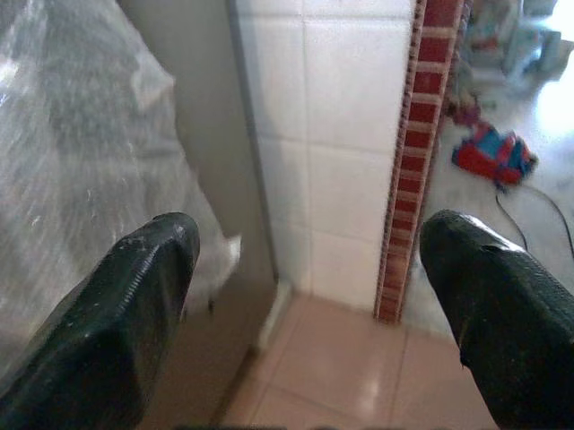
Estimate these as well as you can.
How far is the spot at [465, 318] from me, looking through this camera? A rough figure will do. It's 3 inches away.
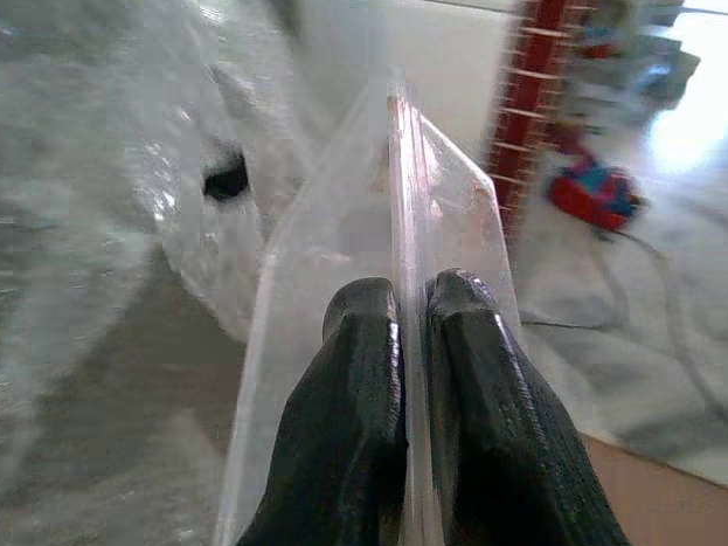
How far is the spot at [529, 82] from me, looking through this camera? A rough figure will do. It's 22 inches away.
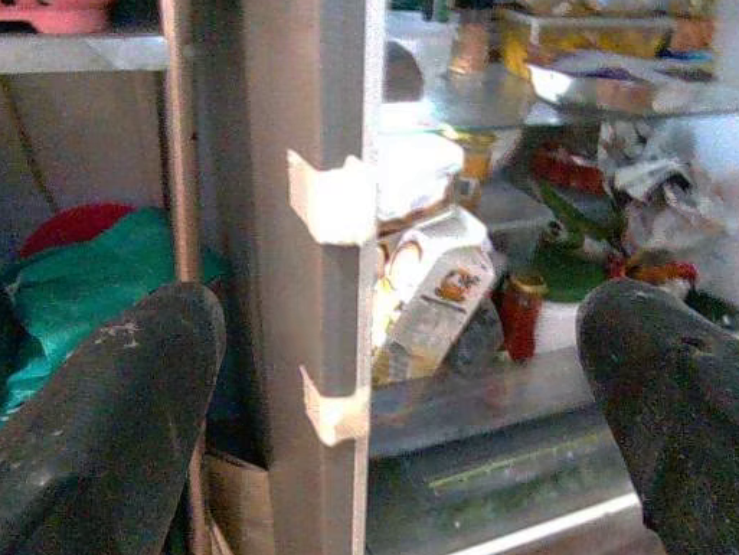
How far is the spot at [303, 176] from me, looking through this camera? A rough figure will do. It's 13 inches away.
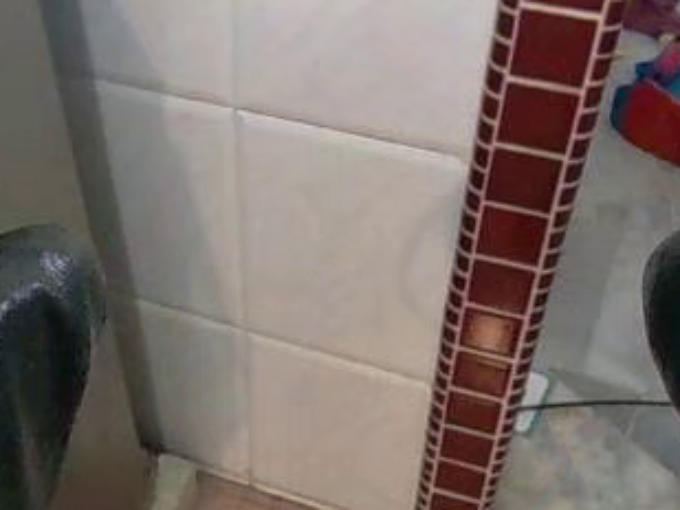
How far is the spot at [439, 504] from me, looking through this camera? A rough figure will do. It's 34 inches away.
